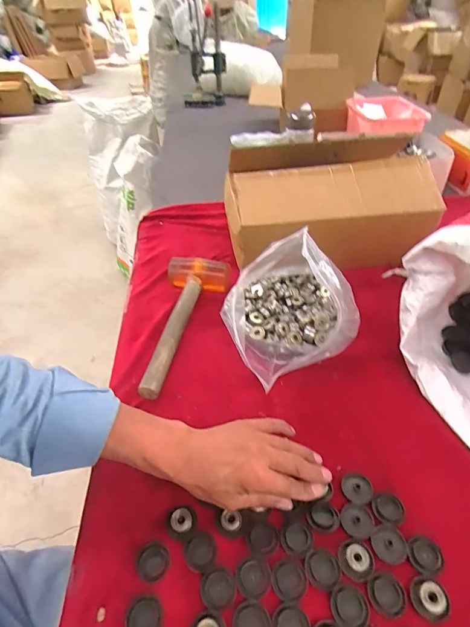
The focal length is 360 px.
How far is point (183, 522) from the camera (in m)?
0.36
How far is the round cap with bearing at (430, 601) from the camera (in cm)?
32.0
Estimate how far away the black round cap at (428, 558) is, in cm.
34.5
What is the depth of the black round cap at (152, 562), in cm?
35.2
